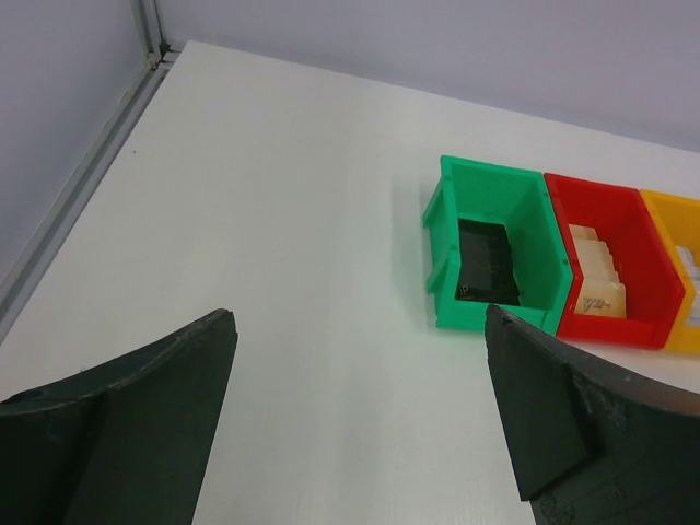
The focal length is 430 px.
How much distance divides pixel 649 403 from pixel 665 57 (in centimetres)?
73.4

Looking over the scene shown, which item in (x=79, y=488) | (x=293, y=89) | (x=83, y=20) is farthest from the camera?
(x=293, y=89)

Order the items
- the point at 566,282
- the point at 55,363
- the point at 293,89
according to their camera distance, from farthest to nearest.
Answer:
the point at 293,89 > the point at 566,282 > the point at 55,363

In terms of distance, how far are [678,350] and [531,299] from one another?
159mm

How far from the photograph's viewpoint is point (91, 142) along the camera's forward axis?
522 millimetres

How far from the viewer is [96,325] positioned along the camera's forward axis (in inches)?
14.79

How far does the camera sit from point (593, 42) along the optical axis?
1.944 feet

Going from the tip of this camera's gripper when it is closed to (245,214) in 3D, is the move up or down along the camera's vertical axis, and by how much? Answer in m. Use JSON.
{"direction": "up", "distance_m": 0.072}

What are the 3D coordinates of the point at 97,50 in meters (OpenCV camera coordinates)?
(-0.319, -0.262, 0.522)

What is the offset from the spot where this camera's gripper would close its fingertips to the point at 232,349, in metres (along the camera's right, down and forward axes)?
(-0.043, 0.010, -0.005)

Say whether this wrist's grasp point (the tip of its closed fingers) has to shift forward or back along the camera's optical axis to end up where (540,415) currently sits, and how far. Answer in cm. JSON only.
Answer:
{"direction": "back", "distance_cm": 4.8}

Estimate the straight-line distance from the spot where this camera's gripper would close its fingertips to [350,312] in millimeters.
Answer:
278

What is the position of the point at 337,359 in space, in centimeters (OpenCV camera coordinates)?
(-1.7, 8.9, 39.6)

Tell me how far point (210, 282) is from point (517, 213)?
1.145 ft

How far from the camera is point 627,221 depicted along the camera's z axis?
0.49 meters

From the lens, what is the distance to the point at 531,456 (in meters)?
0.11

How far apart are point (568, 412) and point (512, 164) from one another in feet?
1.87

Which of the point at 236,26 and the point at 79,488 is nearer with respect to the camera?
the point at 79,488

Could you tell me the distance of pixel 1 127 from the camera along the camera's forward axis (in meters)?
0.40

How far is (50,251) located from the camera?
1.377 ft

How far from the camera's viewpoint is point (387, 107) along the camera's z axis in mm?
623

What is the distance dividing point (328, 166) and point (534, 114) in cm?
38.3

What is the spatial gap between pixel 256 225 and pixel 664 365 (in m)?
0.46

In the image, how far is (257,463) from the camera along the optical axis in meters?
0.34

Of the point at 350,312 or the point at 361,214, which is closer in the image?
the point at 350,312

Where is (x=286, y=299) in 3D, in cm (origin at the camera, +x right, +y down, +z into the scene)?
(-6.9, 3.5, 42.2)

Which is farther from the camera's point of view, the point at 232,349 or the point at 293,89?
the point at 293,89
